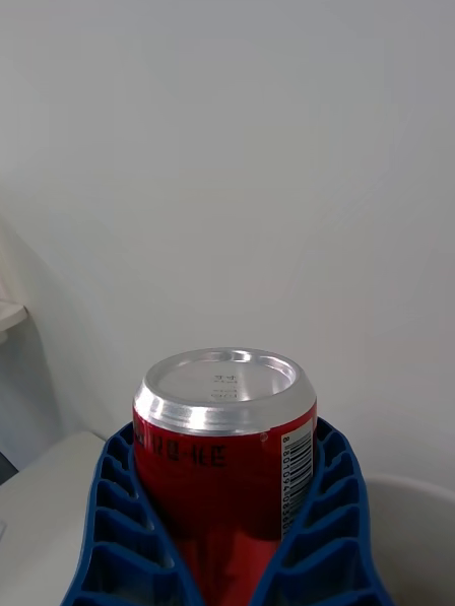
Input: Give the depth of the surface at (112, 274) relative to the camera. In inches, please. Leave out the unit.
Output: 16.7
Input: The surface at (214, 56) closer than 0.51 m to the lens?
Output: Yes
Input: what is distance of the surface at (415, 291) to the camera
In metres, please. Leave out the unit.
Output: 0.220
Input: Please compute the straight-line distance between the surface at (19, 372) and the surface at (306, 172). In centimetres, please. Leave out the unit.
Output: 78.4
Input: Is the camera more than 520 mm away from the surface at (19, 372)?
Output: Yes
